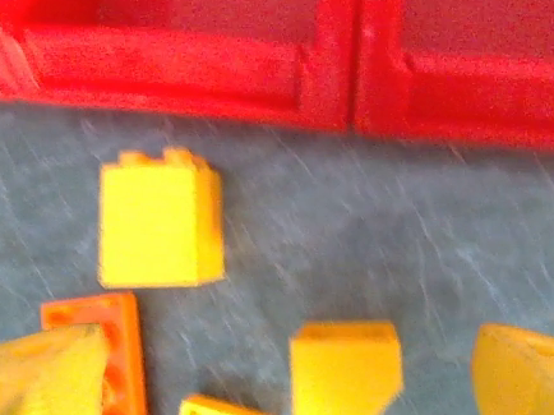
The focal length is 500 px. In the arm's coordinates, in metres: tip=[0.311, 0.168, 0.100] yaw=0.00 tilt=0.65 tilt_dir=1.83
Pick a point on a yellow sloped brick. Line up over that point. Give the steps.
Yellow sloped brick: pixel (344, 379)
Going straight down, the gripper lands at: (336, 300)
Offset right in the picture ≈ 0.005 m
Offset up in the picture ≈ -0.019 m
Picture right, in the arm's axes = (cos(yaw), sin(yaw)) = (cos(0.00), sin(0.00)) = (1.000, 0.000)
Picture up, in the arm's axes = (-sin(yaw), cos(yaw)) = (0.000, 1.000)
Move = offset right × picture right + offset up × picture up = 0.005 × (1.000, 0.000) + (-0.019) × (0.000, 1.000) = (0.005, -0.019) m
Goal = tip + move = (0.311, 0.168) + (0.005, -0.019) = (0.316, 0.149) m
Length of the move = √(0.005² + (-0.019)²) = 0.01965 m
Already lined up (within 0.02 m)? 0.01965 < 0.02, so yes
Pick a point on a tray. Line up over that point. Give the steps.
Tray: pixel (335, 88)
Going straight down, the gripper lands at: (336, 300)
Offset right in the picture ≈ 0.006 m
Offset up in the picture ≈ 0.063 m
Picture right, in the arm's axes = (cos(yaw), sin(yaw)) = (cos(0.00), sin(0.00)) = (1.000, 0.000)
Picture up, in the arm's axes = (-sin(yaw), cos(yaw)) = (0.000, 1.000)
Move = offset right × picture right + offset up × picture up = 0.006 × (1.000, 0.000) + 0.063 × (0.000, 1.000) = (0.006, 0.063) m
Goal = tip + move = (0.311, 0.168) + (0.006, 0.063) = (0.317, 0.231) m
Length of the move = √(0.006² + 0.063²) = 0.063 m
Already lined up (within 0.02 m)? 0.063 ≥ 0.02, so no
